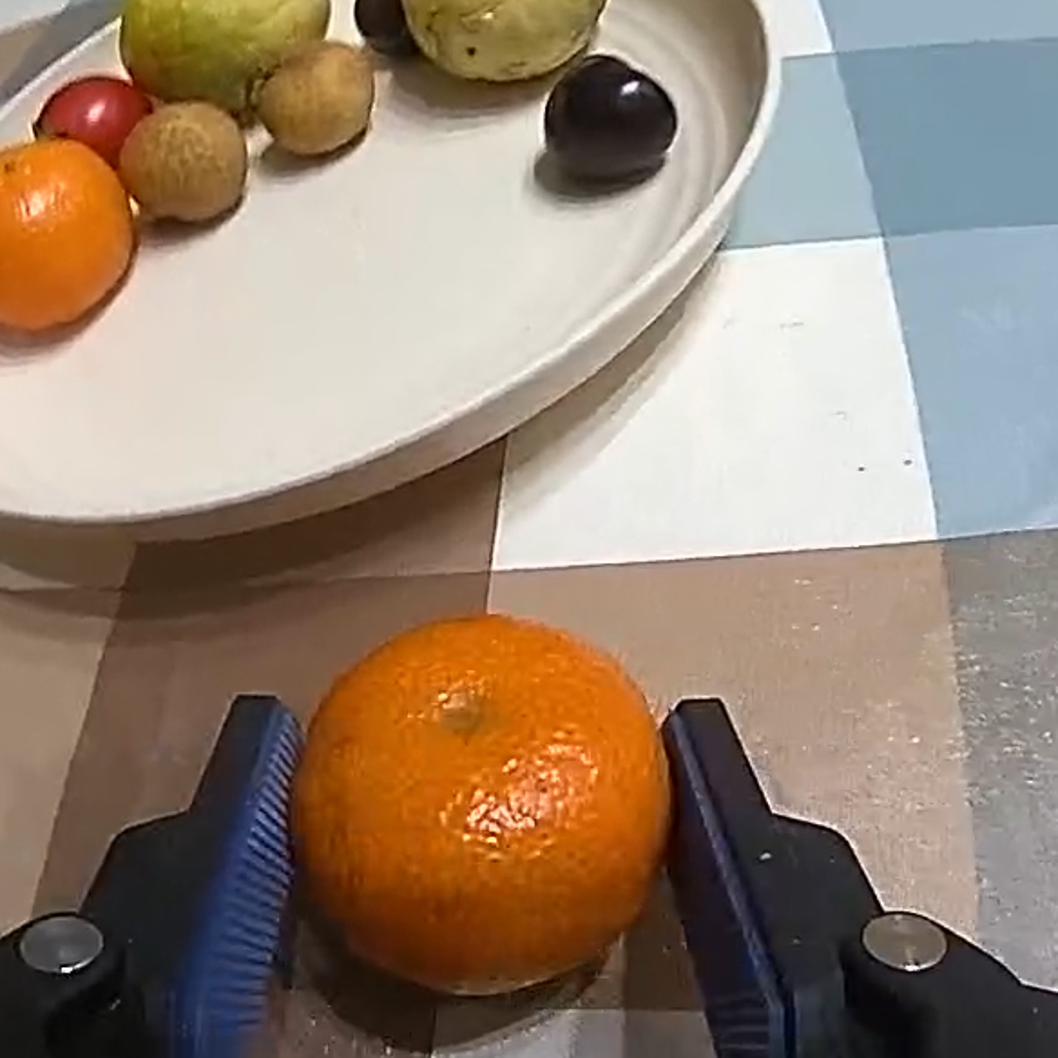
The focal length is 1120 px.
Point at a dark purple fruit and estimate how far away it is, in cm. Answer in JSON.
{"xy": [609, 122], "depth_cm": 19.6}
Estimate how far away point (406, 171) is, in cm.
23.1
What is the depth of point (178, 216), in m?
0.232
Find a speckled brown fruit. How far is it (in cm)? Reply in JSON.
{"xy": [187, 162], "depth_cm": 22.3}
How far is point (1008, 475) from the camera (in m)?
0.150
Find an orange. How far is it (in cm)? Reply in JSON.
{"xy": [479, 783], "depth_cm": 10.2}
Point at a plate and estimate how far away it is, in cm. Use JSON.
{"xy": [408, 294], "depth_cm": 20.6}
